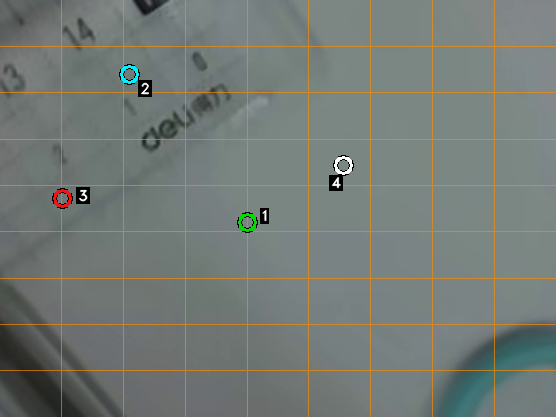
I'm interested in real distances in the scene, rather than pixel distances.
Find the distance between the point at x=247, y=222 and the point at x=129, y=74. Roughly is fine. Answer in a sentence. The real-world distance between the point at x=247, y=222 and the point at x=129, y=74 is approximately 3 centimetres.
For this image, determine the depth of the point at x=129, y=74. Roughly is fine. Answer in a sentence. From where the picture was taken, the point at x=129, y=74 is about 15 centimetres away.
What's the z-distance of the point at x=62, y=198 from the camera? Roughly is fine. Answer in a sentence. The point at x=62, y=198 has a depth from the camera of 15 centimetres.
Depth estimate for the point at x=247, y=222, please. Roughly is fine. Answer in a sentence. The range from the camera to the point at x=247, y=222 is 17 centimetres.
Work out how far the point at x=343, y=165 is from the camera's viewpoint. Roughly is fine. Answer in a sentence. The point at x=343, y=165 appears at a camera distance of 17 centimetres.
